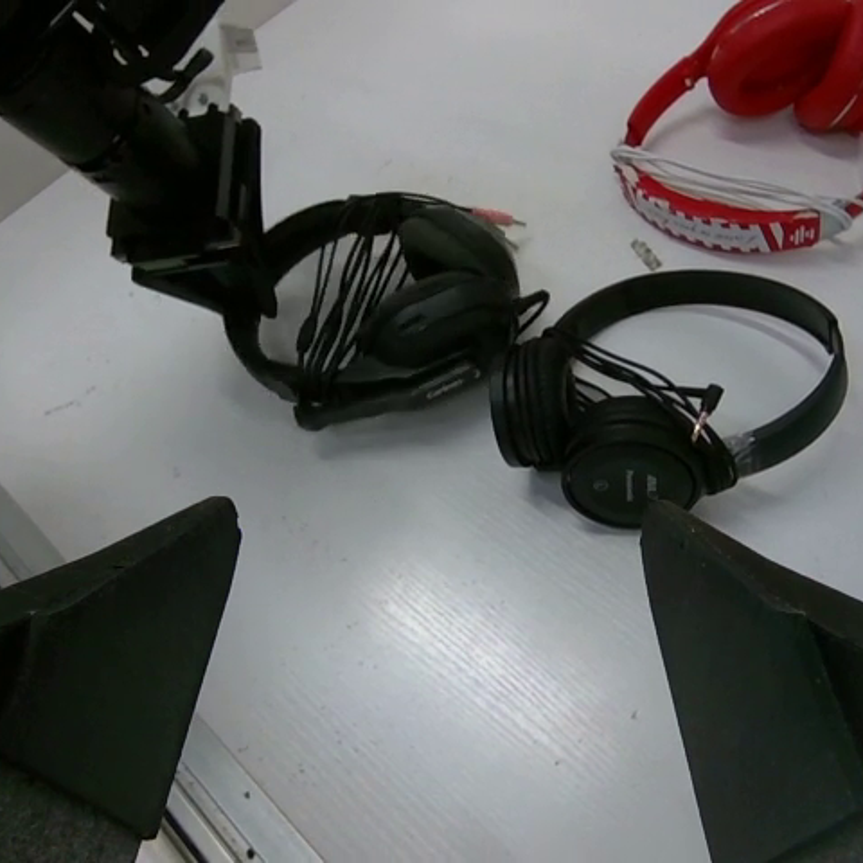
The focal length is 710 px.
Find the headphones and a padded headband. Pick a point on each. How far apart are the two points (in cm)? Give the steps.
Headphones: pixel (624, 450), depth: about 32.8 cm
Padded headband: pixel (765, 448), depth: about 32.8 cm
Difference in the image plane: about 6.6 cm
Depth difference = 32.8 - 32.8 = 0.0 cm
Total distance = sqrt(difference in the image plane^2 + depth difference^2) = sqrt(6.6^2 + 0.0^2) = 6.6 cm
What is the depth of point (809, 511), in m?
0.352
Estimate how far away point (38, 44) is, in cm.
27.4
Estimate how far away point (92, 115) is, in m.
0.300
